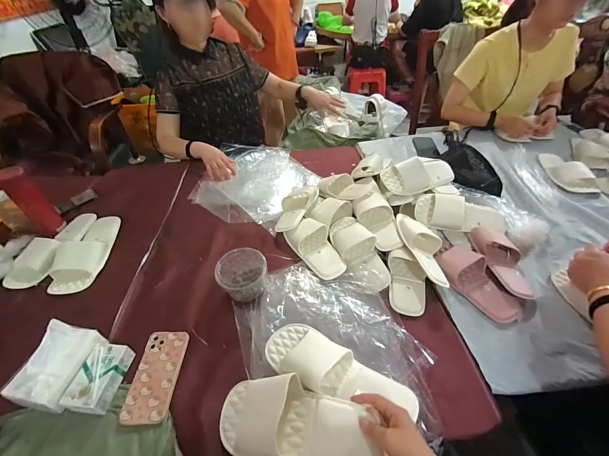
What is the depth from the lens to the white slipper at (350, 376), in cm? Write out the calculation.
Edge pixels: (269, 337), (418, 416)
True size across the line of sight ≈ 30.3 cm
Size in the image = √((418 - 269)² + (416 - 337)²) = 169 px
Focal length ≈ 280 px
Distance from the camera = focal length × true size / size in the image = 280 × 30.3 / 169 = 50.2 cm
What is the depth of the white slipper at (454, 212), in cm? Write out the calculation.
Edge pixels: (414, 210), (504, 217)
True size across the line of sight ≈ 23.9 cm
Size in the image = √((504 - 414)² + (217 - 210)²) = 90 px
Distance from the camera = focal length × true size / size in the image = 280 × 23.9 / 90 = 74.4 cm
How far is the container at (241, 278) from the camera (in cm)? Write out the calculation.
Edge pixels: (243, 247), (243, 302)
True size across the line of sight ≈ 13.2 cm
Size in the image = 302 - 247 = 55 px
Distance from the camera = focal length × true size / size in the image = 280 × 13.2 / 55 = 67.2 cm
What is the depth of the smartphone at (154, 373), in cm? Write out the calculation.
Edge pixels: (175, 331), (138, 425)
True size across the line of sight ≈ 19.7 cm
Size in the image = √((175 - 138)² + (425 - 331)²) = 101 px
Distance from the camera = focal length × true size / size in the image = 280 × 19.7 / 101 = 54.6 cm
